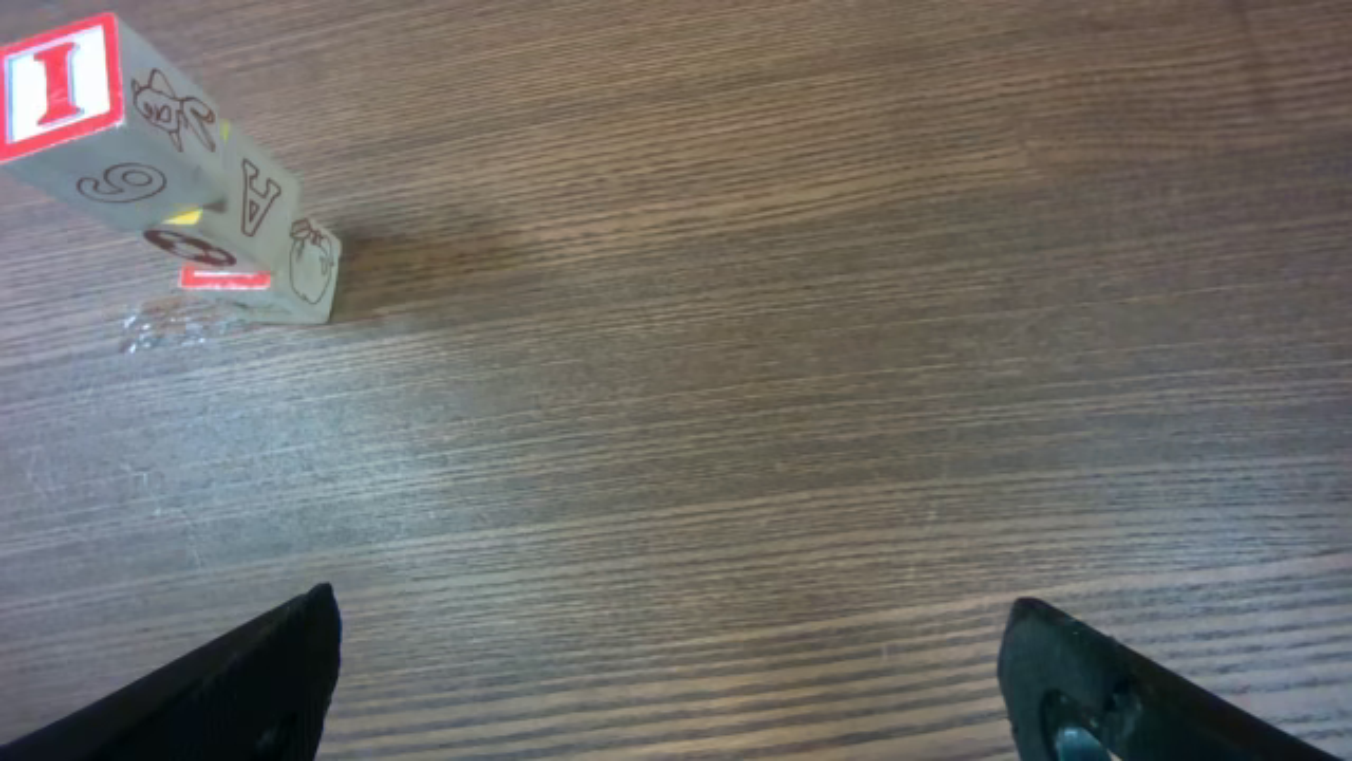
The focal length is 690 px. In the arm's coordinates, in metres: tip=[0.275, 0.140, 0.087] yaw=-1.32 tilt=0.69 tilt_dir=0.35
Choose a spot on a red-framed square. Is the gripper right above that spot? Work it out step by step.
Red-framed square: at (77, 130)
Going straight down, the gripper lands at: (701, 597)
Gap right in the image ≈ -0.124 m
Gap up in the image ≈ 0.094 m
Image right, in the arm's axes = (cos(yaw), sin(yaw)) = (cos(-1.32), sin(-1.32)) = (0.248, -0.969)
Image up, in the arm's axes = (-sin(yaw), cos(yaw)) = (0.969, 0.248)
Move = gap right × image right + gap up × image up = -0.124 × (0.248, -0.969) + 0.094 × (0.969, 0.248) = (0.060, 0.143) m
Goal = tip + move = (0.275, 0.140) + (0.060, 0.143) = (0.335, 0.283) m
Distance to move = √(0.060² + 0.143²) = 0.155 m
Lined up (within 0.02 m)? 0.155 ≥ 0.02, so no
